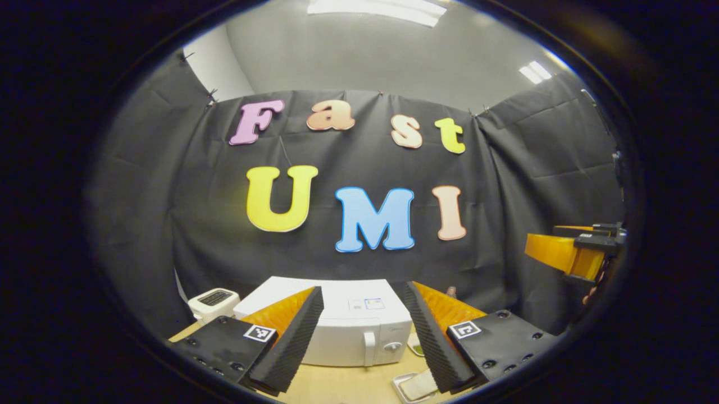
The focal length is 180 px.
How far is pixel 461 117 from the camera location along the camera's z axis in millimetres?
972

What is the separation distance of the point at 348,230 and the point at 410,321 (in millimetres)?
528

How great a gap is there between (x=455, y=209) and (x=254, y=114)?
1.296 meters

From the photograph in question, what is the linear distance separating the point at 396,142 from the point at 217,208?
983 millimetres

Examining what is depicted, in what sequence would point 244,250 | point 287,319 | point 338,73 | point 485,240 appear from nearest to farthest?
point 287,319, point 244,250, point 485,240, point 338,73

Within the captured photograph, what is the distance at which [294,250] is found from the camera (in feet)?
2.375

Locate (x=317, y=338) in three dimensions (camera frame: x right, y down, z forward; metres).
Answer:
(-0.099, 0.354, 0.306)

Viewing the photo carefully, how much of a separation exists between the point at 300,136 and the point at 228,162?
42.0 cm

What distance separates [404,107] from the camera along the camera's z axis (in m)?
0.912

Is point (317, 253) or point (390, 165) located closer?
point (317, 253)

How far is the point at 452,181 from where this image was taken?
0.898m

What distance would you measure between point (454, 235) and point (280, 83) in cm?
282.6

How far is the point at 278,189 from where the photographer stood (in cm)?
76.8

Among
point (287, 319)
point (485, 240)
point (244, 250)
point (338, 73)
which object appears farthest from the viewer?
point (338, 73)

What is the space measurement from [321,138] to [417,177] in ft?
1.754

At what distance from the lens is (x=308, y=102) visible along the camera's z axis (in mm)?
850

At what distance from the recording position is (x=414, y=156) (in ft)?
2.897

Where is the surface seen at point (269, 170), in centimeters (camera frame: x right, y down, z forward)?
(-42.9, -19.4, 77.0)

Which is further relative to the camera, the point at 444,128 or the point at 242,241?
the point at 444,128

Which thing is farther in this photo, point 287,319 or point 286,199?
point 286,199

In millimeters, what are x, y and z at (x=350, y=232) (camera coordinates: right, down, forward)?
(-41, 128, 783)

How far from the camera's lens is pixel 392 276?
0.758m

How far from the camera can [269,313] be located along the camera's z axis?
86 millimetres
